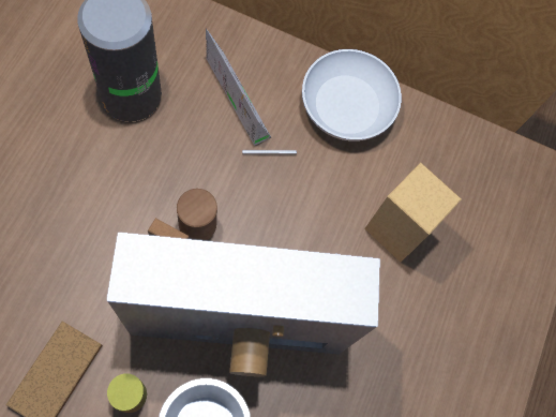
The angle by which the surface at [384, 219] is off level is 90°.
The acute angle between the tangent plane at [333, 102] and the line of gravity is 90°.
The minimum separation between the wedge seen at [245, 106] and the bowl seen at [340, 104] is 39 millimeters.
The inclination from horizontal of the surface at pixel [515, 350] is 0°.
